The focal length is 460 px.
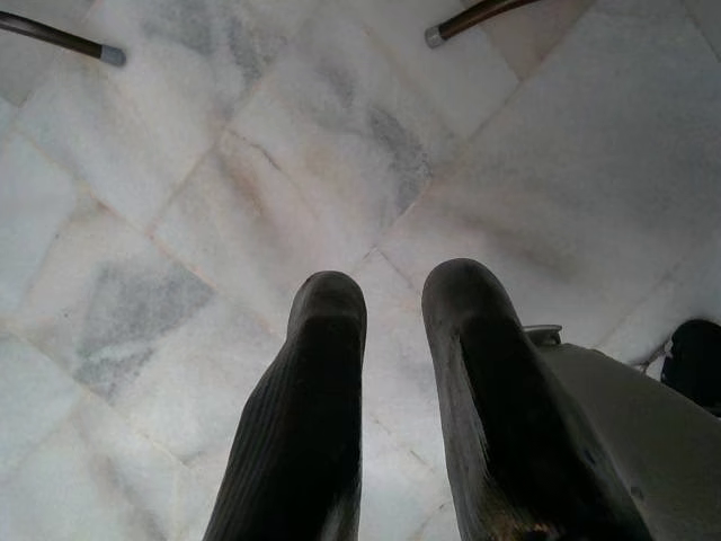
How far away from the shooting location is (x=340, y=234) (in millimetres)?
651

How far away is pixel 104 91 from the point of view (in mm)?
675

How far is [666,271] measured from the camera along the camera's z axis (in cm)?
60.4

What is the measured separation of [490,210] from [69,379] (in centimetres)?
68.3

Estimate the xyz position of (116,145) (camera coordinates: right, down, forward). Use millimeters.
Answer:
(-366, -182, 678)

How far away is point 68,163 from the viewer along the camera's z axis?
2.258 feet

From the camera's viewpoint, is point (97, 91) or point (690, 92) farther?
point (97, 91)

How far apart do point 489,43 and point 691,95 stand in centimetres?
26.7

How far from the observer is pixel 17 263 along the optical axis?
70.7 cm

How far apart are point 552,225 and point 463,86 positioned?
22.6 cm

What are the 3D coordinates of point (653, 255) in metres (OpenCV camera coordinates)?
(0.385, -0.018, 0.605)

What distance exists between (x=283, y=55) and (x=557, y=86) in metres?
0.379

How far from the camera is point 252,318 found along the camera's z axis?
2.202ft

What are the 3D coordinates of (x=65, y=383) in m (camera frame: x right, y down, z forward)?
(-0.462, 0.178, 0.710)

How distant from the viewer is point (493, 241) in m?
0.630

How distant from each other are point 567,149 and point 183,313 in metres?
0.590

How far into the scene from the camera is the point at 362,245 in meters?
0.649

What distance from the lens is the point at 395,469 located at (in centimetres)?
65.9

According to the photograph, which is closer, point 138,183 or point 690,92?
point 690,92

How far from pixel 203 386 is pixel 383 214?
37.0 cm
